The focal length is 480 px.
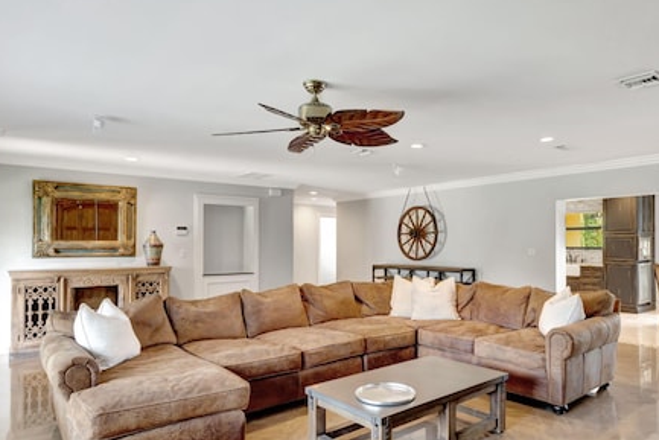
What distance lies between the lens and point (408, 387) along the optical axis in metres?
2.92

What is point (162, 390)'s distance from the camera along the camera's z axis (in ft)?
8.84

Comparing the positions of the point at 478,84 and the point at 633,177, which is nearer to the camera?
the point at 478,84

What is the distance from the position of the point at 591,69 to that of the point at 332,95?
1.62 metres

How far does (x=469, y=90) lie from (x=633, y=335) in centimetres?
512

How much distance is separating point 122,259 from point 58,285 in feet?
2.79

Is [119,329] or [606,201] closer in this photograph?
[119,329]

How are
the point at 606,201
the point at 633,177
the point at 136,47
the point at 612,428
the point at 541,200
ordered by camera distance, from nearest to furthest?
1. the point at 136,47
2. the point at 612,428
3. the point at 633,177
4. the point at 541,200
5. the point at 606,201

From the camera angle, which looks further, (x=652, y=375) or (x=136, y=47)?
(x=652, y=375)

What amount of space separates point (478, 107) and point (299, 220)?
7.97 meters

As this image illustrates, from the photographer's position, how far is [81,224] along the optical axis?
6.45 m

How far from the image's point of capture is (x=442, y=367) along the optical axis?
3382 mm

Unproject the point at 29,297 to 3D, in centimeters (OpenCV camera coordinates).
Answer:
(-346, 91, 589)

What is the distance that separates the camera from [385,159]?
5.70 m

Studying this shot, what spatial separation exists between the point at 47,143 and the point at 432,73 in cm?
422

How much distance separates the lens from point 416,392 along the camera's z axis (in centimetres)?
285

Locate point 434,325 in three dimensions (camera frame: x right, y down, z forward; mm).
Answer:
(1069, 1059, 4688)

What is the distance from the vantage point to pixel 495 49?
2457 millimetres

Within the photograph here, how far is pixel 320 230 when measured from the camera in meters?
11.5

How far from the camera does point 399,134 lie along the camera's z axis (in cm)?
441

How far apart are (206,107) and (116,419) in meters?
2.20

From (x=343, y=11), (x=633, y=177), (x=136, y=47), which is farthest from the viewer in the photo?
(x=633, y=177)

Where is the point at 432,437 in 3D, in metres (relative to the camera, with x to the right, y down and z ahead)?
(0.70, 1.45, 3.08)
